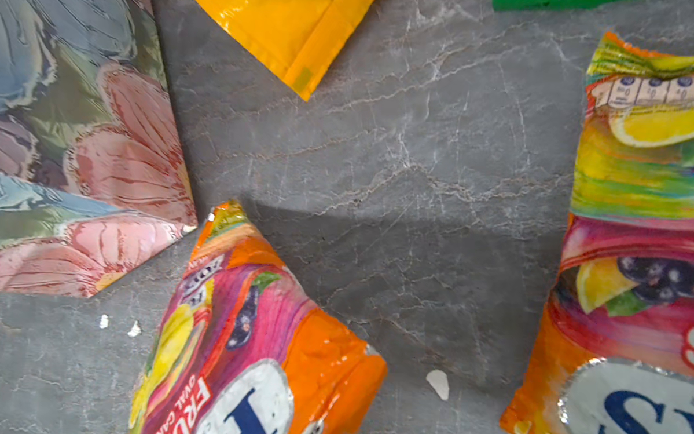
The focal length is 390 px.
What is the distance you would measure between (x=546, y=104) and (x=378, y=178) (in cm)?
8.0

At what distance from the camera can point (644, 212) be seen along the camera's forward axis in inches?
5.57

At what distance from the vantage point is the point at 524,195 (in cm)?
18.3

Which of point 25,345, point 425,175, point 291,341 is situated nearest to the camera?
point 291,341

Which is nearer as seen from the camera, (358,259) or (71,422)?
(358,259)

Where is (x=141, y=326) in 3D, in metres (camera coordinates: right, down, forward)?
(-0.134, 0.066, 0.237)

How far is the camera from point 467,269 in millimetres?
183

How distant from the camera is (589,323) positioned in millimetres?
141

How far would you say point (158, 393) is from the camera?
0.442 ft

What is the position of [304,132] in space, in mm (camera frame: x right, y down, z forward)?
(-25, -44, 229)

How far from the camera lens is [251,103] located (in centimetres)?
24.7

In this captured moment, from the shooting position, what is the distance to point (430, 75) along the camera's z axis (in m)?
0.211

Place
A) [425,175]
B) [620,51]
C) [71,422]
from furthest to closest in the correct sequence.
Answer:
[71,422], [425,175], [620,51]

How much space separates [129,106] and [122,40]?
0.050m

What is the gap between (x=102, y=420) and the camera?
0.756ft

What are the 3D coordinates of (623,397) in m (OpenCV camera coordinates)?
(0.088, 0.055, 0.130)

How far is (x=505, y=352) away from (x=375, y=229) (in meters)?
0.078

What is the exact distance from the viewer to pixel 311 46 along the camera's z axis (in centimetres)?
20.6

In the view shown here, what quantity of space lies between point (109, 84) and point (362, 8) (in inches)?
5.79

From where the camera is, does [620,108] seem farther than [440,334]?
No

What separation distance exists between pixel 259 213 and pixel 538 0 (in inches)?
6.49

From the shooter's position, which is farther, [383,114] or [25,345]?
[25,345]

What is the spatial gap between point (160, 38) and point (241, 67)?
0.084 metres
